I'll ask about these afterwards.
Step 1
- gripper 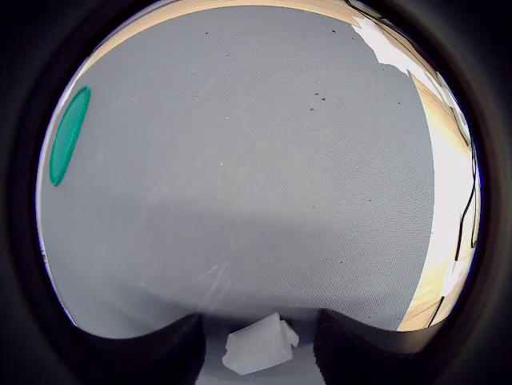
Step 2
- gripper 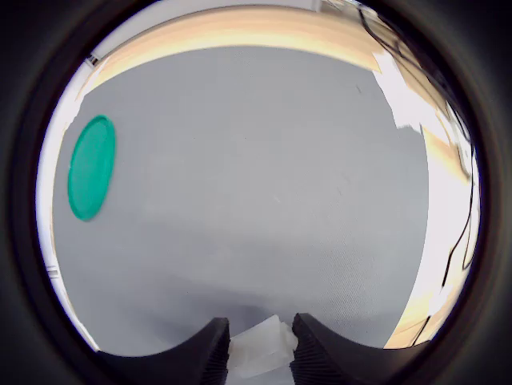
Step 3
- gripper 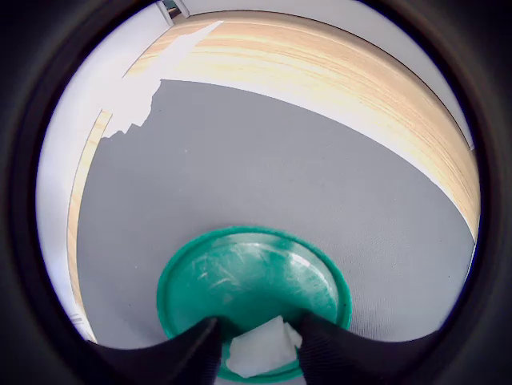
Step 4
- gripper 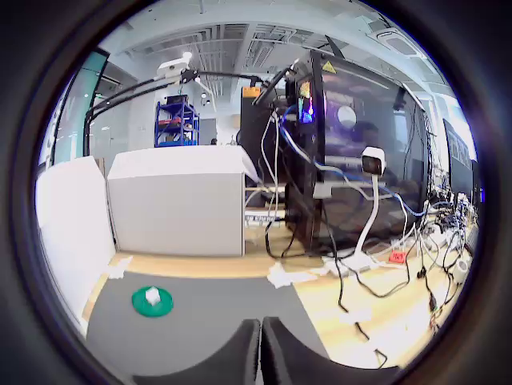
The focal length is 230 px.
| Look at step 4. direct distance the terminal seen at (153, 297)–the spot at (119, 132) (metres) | 4.469 |
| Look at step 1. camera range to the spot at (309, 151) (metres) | 0.079 |
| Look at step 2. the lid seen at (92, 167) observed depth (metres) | 0.119 |
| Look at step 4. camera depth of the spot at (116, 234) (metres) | 0.452 |
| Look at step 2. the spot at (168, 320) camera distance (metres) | 0.111 |
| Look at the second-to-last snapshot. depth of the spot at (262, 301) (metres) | 0.082 |
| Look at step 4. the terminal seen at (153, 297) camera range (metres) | 0.301 |
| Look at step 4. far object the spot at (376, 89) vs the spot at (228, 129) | spot at (228, 129) |
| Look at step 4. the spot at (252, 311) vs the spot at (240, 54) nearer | spot at (252, 311) |
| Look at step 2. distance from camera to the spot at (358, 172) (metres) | 0.109 |
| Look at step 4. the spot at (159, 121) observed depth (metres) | 3.923 |
